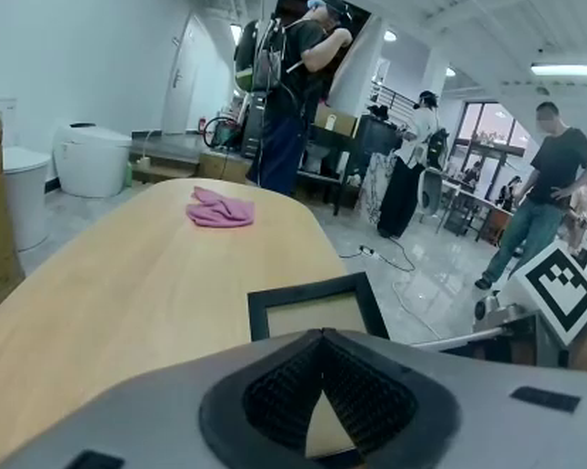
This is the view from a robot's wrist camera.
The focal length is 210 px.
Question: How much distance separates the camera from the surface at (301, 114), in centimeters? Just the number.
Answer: 107.5

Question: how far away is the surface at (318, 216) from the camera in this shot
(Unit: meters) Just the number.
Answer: 2.094

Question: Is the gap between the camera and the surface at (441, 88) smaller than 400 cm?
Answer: Yes.

